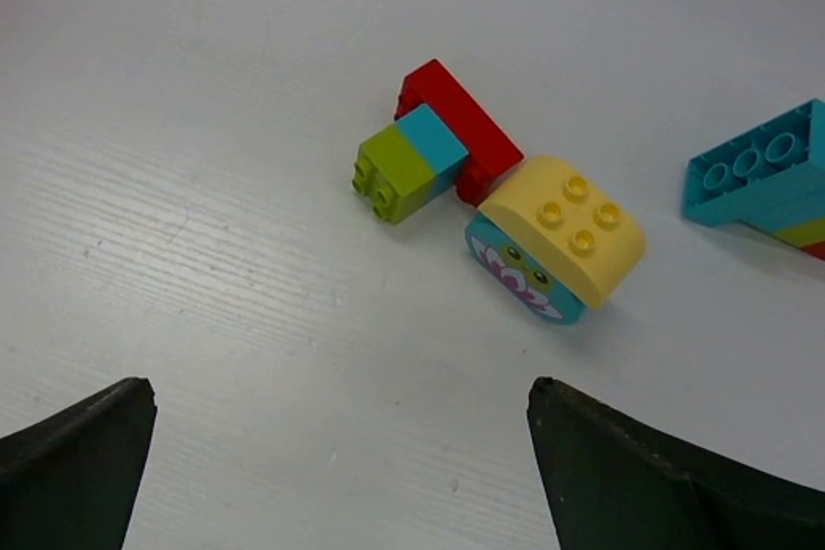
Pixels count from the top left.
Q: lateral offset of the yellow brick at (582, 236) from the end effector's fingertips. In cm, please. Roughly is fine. Right 9 cm.
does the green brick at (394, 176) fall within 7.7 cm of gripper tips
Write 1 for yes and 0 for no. 0
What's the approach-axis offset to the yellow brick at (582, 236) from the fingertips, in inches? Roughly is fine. 4 in.
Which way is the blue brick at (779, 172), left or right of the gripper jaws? Right.
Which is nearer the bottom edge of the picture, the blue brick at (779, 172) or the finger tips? The finger tips.
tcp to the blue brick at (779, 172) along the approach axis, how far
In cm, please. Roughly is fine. 13 cm.
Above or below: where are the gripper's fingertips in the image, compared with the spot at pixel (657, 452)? Above.
